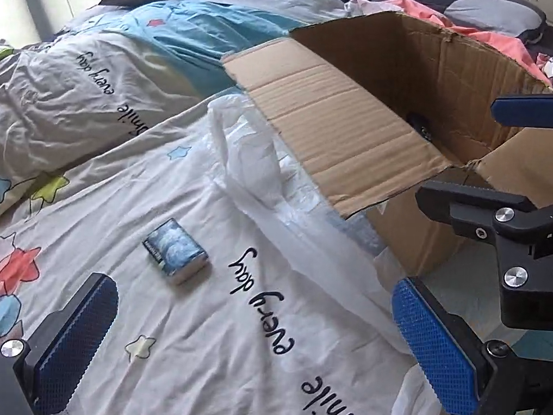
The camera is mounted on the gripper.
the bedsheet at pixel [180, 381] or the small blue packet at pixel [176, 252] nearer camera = The bedsheet.
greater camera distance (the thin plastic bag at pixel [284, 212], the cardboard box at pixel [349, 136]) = The thin plastic bag.
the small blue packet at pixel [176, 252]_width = 4.6 cm.
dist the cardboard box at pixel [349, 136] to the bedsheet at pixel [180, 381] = 23.8 cm.
